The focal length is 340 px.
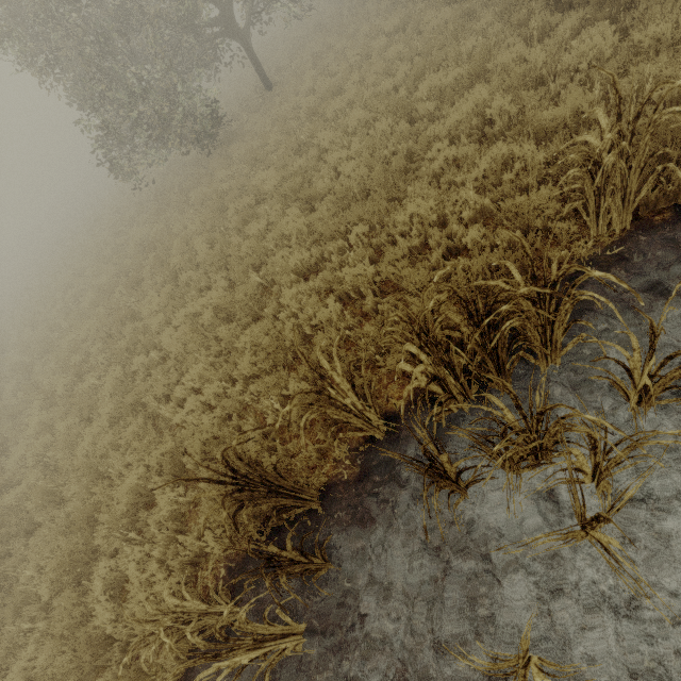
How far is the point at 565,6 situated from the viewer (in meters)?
6.86

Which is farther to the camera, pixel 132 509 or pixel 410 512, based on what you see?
pixel 132 509

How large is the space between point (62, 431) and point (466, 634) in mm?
9425

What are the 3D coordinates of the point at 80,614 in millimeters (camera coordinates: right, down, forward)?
(-3662, 3857, 4793)

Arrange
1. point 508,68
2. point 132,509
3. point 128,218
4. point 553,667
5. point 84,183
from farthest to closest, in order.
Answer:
point 84,183, point 128,218, point 508,68, point 132,509, point 553,667

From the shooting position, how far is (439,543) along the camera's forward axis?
3.39 metres

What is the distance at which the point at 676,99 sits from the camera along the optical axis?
4434mm

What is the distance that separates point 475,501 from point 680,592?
1491 millimetres

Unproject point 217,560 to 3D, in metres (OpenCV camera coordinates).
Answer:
(-1.65, 2.95, 4.57)

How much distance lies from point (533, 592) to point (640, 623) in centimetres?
69

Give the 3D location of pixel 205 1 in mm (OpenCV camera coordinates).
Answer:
(-5840, -14704, 14773)

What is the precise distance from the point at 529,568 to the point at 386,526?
1.37 metres

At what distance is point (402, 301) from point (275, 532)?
3.65 meters

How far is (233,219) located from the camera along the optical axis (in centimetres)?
927

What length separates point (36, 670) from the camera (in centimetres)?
472

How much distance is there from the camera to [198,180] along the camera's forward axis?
48.6 ft

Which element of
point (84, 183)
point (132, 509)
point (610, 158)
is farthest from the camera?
point (84, 183)

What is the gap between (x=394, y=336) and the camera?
2562 mm

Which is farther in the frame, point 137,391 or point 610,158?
point 137,391

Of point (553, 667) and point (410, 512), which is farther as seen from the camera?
point (410, 512)

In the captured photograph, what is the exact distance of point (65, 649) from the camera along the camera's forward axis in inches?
167

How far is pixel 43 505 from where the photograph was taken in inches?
285

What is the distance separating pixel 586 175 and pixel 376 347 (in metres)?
3.01
